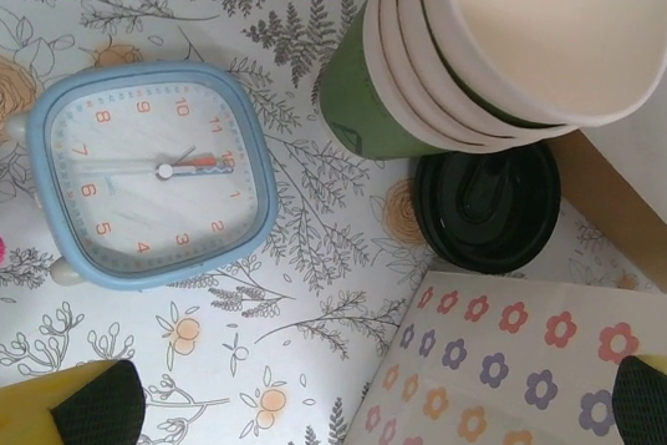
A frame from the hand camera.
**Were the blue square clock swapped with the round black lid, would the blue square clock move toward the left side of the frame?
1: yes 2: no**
2

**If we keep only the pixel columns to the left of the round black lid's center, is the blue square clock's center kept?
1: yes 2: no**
1

